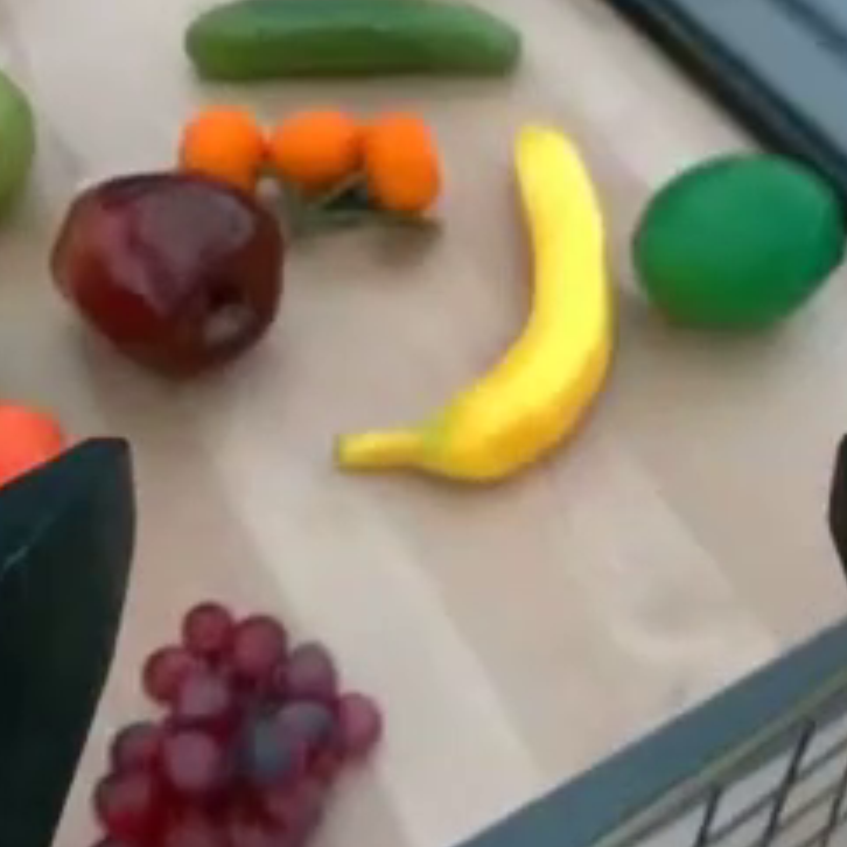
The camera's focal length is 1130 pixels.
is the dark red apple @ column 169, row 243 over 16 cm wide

No

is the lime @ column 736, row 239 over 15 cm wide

No

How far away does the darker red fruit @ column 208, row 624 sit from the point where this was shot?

35 cm

